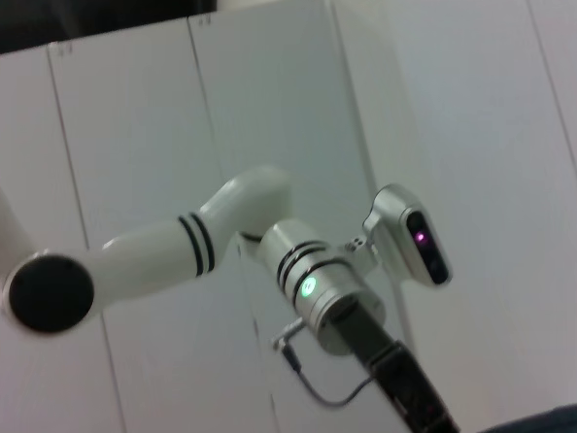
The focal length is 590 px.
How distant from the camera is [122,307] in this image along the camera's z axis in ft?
4.585

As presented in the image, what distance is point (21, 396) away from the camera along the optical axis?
1.342 m

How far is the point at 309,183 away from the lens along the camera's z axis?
1472 mm

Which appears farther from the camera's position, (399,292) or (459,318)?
(399,292)

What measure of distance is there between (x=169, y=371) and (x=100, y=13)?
3.517m

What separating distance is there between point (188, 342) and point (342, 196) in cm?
51.4

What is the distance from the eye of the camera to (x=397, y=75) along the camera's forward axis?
3.686 feet

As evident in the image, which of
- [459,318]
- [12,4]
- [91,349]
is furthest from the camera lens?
[12,4]

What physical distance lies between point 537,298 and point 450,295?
29.7 centimetres

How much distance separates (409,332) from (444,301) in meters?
0.283

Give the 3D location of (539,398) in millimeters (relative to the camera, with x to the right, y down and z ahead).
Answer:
(373, 270, 871)

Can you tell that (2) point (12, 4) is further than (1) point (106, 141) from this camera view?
Yes

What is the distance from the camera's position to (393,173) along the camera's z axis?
1.262 m

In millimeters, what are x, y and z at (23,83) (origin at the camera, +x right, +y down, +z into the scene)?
(-633, -318, 1439)

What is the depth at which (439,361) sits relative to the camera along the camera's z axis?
125.3 centimetres

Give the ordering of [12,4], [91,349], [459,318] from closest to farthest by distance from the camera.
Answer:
[459,318]
[91,349]
[12,4]

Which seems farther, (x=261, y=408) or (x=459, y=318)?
(x=261, y=408)

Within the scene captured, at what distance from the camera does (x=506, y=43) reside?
2.468 ft

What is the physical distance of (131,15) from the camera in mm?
4283

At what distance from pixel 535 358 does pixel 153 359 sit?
0.868 metres

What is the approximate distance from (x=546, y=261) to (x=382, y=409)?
776 mm

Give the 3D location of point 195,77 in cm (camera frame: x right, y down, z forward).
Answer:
(-23.2, -34.9, 148.4)

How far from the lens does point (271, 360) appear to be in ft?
4.643
